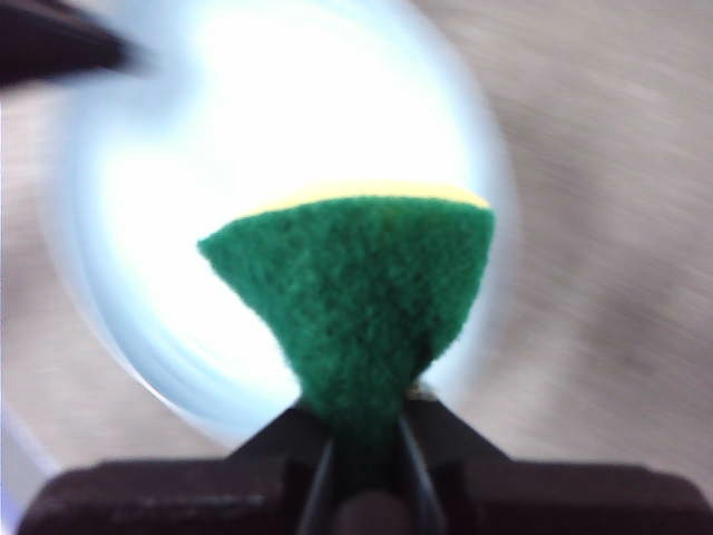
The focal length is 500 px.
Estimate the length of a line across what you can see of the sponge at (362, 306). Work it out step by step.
Real size ~ 5.0 cm
Edges: (287, 358), (493, 217)
Size in pixels = sqrt((493 - 287)**2 + (358 - 217)**2) = 250 px
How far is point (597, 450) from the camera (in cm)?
24.8
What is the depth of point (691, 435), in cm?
23.9
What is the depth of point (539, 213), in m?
0.297
